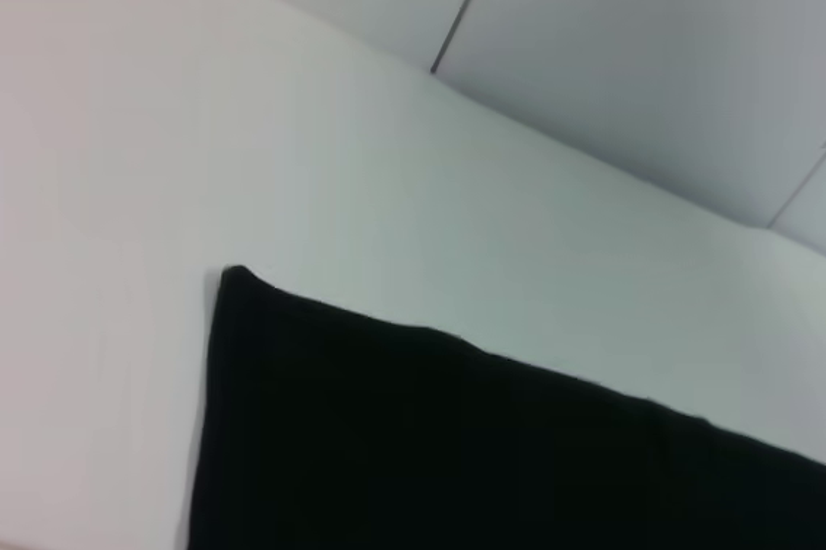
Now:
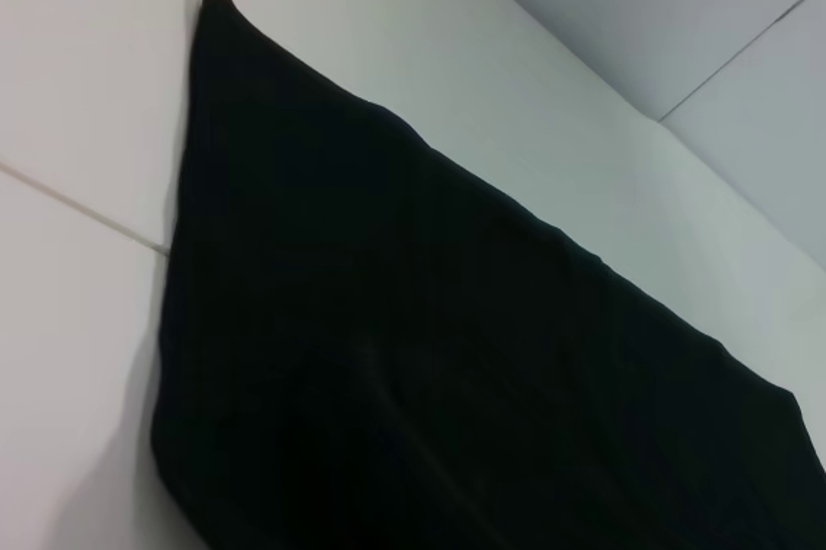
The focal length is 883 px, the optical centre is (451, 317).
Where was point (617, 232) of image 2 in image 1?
[728, 376]
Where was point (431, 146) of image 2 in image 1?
[488, 352]
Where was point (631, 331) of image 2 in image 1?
[760, 500]
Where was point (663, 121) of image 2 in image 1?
[772, 226]
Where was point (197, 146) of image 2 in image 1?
[214, 447]
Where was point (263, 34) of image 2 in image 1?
[291, 293]
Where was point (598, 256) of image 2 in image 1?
[702, 418]
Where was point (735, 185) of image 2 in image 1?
out of view
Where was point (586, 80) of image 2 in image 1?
[671, 210]
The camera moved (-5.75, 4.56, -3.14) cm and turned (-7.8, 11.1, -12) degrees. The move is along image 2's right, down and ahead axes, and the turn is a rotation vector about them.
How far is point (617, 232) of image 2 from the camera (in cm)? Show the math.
In image 1: (728, 376)
Lens distortion: small
Corrected for the turn = (728, 376) rotated by (7.8, -11.1, 12) degrees = (544, 293)
Shift in x = 544 - 617 = -73 px
Pixels from centre = 544 - 451 = 93 px
Depth = (focal length * move right - pixels from centre * move ahead) / shift = (883 * (-5.75) - 93 * (-3.14)) / (-73) = (-5077.25 - (-292.02)) / (-73) = -4785.23 / (-73) = 65.6 cm
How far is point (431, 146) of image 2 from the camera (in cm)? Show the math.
In image 1: (488, 352)
Lens distortion: small
Corrected for the turn = (488, 352) rotated by (7.8, -11.1, 12) degrees = (321, 221)
Shift in x = 321 - 431 = -110 px
Pixels from centre = 321 - 451 = -130 px
Depth = (focal length * move right - pixels from centre * move ahead) / shift = (883 * (-5.75) - (-130) * (-3.14)) / (-110) = (-5077.25 - 408.2) / (-110) = -5485.45 / (-110) = 49.9 cm
